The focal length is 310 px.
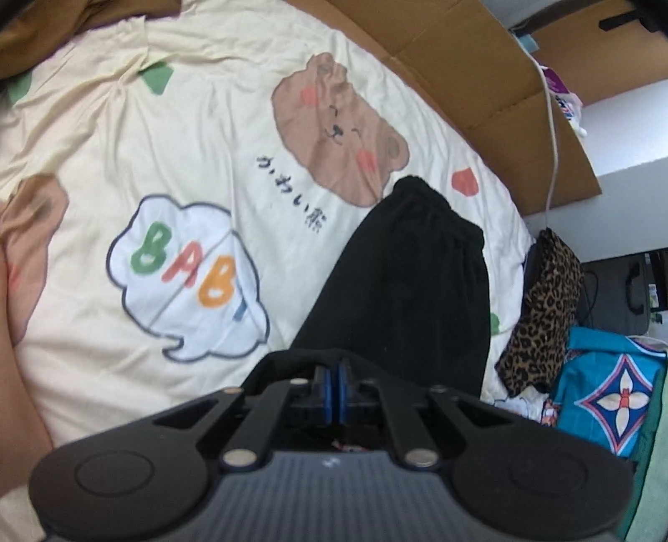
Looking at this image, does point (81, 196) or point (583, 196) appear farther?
point (583, 196)

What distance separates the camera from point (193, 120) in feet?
0.803

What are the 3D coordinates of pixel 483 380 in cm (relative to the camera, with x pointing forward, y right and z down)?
(42.3, 23.5, 13.1)

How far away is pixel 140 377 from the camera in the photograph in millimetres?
208

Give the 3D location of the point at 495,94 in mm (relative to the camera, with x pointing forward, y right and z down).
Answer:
(428, 309, -383)

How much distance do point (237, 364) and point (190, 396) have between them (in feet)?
0.166

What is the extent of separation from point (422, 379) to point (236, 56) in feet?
1.481

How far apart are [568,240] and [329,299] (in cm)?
61.1

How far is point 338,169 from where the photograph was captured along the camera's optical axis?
1.093 ft

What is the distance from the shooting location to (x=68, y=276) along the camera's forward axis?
186 millimetres

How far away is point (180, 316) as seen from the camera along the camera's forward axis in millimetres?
234

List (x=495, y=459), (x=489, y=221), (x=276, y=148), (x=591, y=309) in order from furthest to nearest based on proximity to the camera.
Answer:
(x=591, y=309)
(x=489, y=221)
(x=276, y=148)
(x=495, y=459)

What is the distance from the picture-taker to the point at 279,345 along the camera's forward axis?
277mm

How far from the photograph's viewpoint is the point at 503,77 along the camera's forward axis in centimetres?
39.0

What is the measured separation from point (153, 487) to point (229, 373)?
8.43 inches

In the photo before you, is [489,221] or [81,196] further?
[489,221]

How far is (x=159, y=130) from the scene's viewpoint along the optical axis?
0.744ft

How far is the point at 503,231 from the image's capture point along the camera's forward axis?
49.8 centimetres

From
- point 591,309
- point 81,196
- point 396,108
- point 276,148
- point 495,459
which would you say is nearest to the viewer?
point 495,459

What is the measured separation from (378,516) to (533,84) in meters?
0.636

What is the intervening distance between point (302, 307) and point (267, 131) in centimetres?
19.0

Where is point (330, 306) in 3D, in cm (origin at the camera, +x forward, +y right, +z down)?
(29.8, -0.2, 1.0)

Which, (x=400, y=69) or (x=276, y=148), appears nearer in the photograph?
(x=276, y=148)
